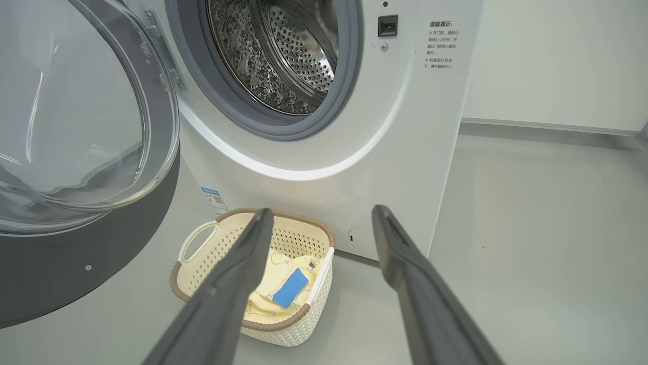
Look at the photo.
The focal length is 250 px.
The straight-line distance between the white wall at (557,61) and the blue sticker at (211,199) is 1.032 metres.
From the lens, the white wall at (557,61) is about 0.684 metres away.
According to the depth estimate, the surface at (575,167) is 0.719 metres from the camera.
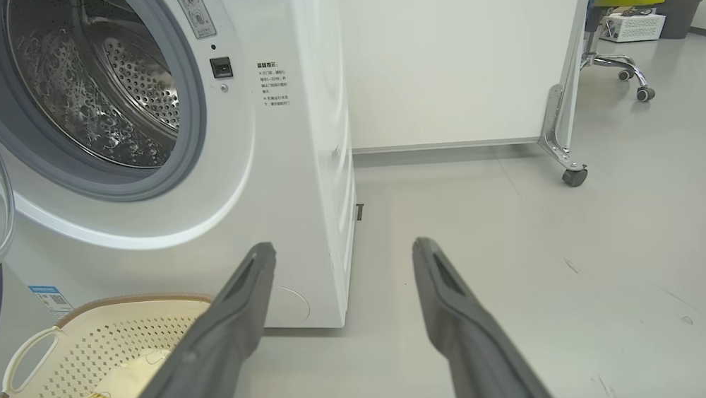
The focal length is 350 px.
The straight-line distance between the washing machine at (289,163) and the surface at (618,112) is 1.411 metres.
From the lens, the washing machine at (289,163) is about 0.424 metres away.
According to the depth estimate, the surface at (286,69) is 0.365 metres from the camera.
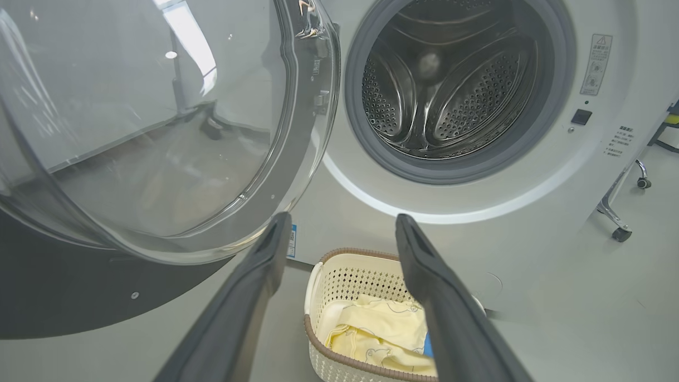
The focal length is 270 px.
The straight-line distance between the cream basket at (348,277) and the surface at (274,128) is 0.362 metres.
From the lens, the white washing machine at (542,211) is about 0.460 metres away.
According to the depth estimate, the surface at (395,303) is 0.528 metres from the camera.
